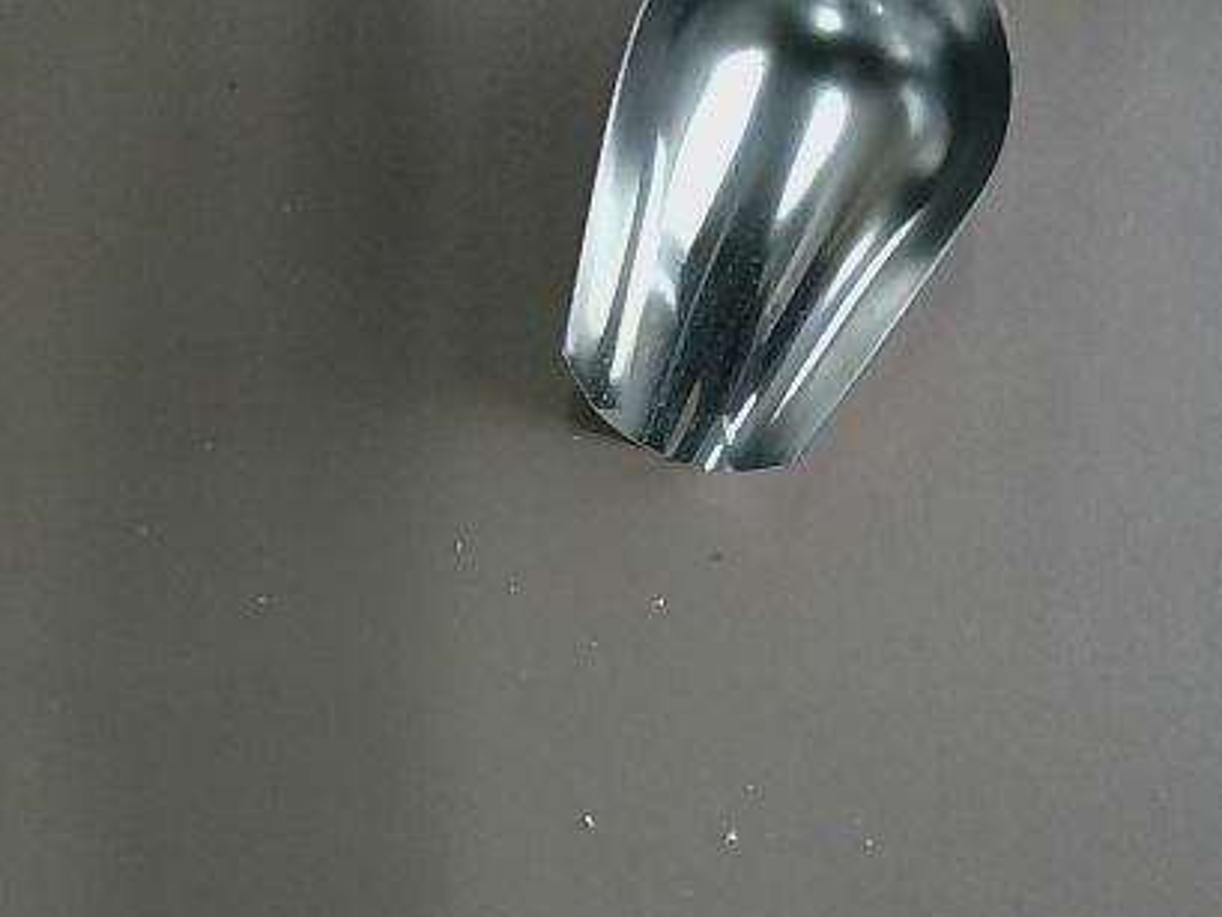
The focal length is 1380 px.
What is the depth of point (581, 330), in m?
0.354
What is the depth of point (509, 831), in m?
0.376
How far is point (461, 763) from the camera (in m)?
0.376
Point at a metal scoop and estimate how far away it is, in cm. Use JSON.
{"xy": [775, 192], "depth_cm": 35.8}
